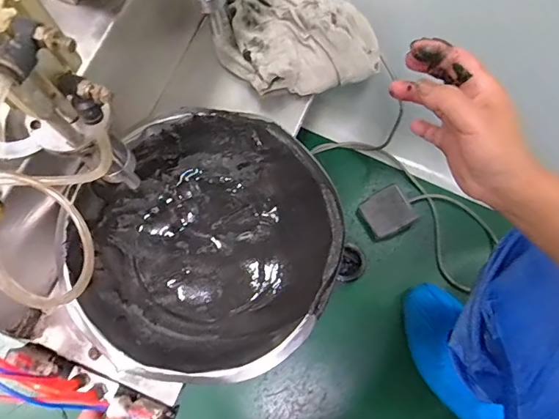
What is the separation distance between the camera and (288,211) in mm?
451

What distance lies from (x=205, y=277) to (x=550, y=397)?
35.5cm

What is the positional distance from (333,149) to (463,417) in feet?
1.667

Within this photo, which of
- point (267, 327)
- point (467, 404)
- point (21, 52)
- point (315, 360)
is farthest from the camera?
point (315, 360)

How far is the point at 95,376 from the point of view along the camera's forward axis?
17.04 inches

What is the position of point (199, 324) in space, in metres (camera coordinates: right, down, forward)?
(-0.079, 0.114, 0.428)

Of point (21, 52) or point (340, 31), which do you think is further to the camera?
point (340, 31)

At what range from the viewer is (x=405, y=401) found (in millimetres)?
740

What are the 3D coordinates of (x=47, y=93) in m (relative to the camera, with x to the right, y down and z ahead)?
(-0.111, -0.056, 0.206)

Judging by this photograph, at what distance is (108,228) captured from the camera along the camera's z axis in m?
0.442

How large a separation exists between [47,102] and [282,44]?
327 millimetres

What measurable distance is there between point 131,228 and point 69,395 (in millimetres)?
166

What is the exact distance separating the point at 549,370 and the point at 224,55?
1.563ft

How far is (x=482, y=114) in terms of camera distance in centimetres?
30.7

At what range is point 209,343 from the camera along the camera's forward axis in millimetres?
408

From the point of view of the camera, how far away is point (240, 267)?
456 mm

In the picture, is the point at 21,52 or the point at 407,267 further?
the point at 407,267

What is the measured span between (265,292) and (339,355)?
38.1 centimetres

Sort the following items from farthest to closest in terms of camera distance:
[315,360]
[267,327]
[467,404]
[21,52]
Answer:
[315,360] > [467,404] > [267,327] > [21,52]

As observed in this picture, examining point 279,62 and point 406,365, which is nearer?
point 279,62

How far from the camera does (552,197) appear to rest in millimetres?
319

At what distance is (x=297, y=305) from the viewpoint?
41.1cm

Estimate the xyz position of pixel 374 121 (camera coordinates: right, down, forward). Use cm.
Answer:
(17.2, -15.8, 78.0)
